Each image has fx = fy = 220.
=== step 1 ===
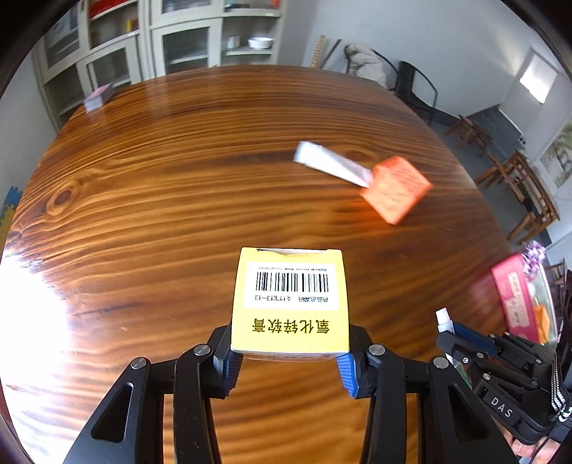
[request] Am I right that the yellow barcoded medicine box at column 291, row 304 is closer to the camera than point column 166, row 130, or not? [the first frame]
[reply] yep
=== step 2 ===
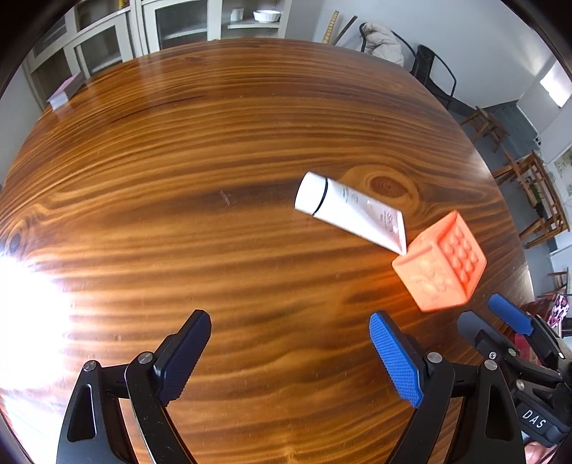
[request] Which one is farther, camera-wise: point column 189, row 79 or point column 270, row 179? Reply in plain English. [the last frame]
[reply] Point column 189, row 79 is the more distant one.
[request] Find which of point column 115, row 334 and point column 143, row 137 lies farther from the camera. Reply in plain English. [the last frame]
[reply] Looks like point column 143, row 137.
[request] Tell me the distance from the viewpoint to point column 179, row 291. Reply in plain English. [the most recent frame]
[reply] Close to 13.2 centimetres.
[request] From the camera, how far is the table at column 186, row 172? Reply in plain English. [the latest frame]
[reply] It's 16.2 centimetres away.
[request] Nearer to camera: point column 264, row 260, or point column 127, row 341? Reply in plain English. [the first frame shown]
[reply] Point column 264, row 260, I think.
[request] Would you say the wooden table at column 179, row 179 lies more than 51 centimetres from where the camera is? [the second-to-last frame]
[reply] nope
